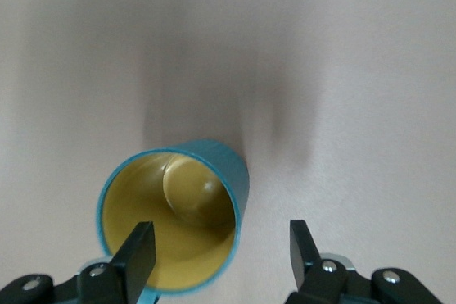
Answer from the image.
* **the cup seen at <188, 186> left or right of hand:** Left
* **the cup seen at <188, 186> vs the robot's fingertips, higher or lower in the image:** Higher
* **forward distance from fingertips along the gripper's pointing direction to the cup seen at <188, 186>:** 8.6 cm
